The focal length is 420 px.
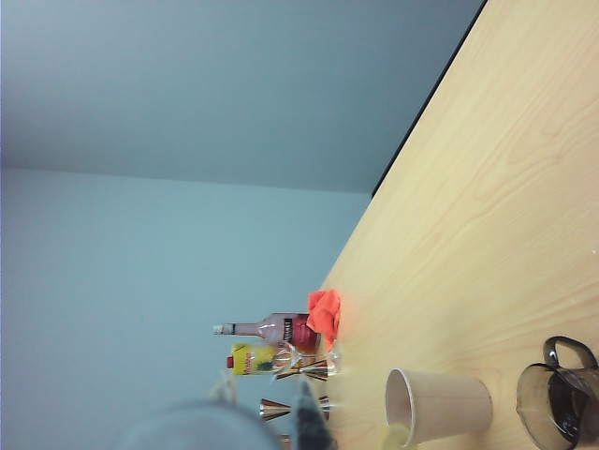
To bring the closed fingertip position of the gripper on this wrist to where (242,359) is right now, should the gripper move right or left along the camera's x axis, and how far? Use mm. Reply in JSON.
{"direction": "left", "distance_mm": 157}

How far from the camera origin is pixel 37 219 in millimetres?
2316

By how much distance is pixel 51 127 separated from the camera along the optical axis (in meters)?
2.159

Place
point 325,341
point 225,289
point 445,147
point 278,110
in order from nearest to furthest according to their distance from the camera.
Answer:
point 445,147 → point 325,341 → point 278,110 → point 225,289

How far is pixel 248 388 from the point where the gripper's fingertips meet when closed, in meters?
2.160

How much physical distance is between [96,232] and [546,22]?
2385mm

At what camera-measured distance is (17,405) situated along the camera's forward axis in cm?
186.8

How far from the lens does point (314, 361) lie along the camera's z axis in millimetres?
1171

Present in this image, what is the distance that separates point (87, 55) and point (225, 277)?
48.67 inches

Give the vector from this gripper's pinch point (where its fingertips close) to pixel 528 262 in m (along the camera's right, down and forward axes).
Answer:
(0.219, 0.000, 0.307)

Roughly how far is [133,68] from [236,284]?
117.2 centimetres

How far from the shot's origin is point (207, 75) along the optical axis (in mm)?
1898

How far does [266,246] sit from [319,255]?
32.3 centimetres

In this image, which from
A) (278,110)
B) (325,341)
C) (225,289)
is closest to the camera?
(325,341)

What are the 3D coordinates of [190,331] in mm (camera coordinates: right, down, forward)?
(-580, 545, 2162)

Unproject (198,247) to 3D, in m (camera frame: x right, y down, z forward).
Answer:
(-0.600, 0.132, 2.408)

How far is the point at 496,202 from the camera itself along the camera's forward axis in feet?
1.491

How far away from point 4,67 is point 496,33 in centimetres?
208.7

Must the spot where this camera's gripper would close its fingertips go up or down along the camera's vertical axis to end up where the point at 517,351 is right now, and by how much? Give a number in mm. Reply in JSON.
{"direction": "down", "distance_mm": 85}

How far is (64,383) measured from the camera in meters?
1.941

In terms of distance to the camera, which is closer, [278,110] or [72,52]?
[72,52]

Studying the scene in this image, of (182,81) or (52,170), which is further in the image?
(52,170)

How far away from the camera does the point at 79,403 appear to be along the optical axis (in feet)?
6.274

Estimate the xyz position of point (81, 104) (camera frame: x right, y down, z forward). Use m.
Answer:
(-1.054, -0.562, 2.023)

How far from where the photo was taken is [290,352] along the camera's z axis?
982 millimetres

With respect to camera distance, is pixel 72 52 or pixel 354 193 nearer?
pixel 72 52

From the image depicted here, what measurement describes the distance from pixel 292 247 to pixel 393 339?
1.849m
